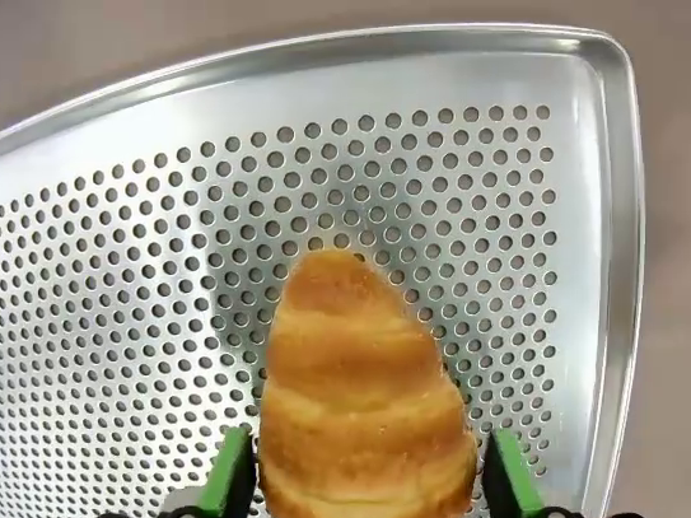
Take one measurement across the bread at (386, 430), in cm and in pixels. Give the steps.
True span: about 5.7 cm
Endpoints: (260, 430), (467, 430)
Apparent span = 467 - 260 = 207 px
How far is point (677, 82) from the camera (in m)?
0.13
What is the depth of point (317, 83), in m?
0.12
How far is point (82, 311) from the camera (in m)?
0.14
